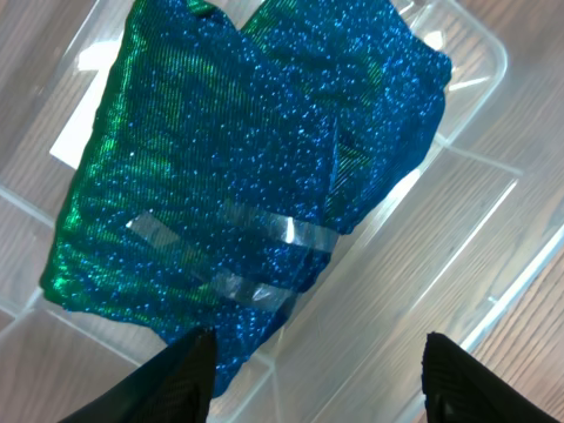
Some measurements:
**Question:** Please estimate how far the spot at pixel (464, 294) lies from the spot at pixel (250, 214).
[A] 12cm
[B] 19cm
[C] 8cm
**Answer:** [B] 19cm

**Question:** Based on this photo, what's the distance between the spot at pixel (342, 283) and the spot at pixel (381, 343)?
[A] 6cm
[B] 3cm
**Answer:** [A] 6cm

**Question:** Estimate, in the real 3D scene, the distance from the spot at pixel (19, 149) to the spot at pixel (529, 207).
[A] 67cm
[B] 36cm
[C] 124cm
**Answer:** [B] 36cm

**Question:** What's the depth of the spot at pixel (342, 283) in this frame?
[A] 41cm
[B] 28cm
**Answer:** [B] 28cm

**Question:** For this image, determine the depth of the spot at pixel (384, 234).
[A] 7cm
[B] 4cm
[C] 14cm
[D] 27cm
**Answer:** [D] 27cm

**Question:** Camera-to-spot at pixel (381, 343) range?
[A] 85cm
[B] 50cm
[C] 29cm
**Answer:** [C] 29cm

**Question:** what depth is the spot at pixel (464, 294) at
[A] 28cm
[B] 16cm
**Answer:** [A] 28cm

